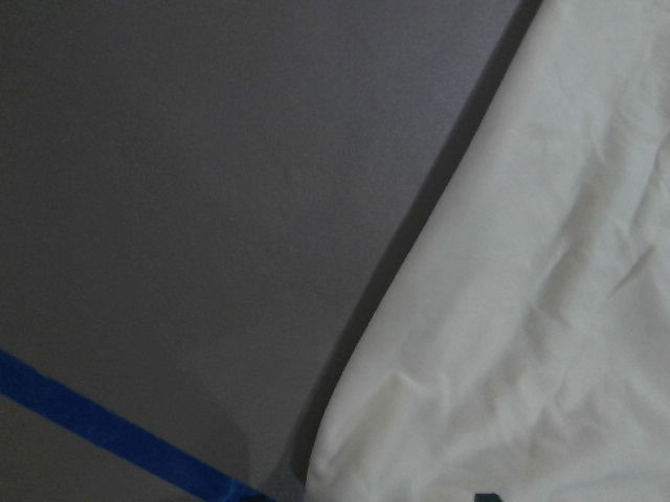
farther of the spot at pixel 176,190 and the spot at pixel 592,35: spot at pixel 592,35
the spot at pixel 396,465 → the spot at pixel 176,190 length (centimeters): 11.5
the spot at pixel 504,341 vs the spot at pixel 62,407 depth delta (centimeters): 4.3
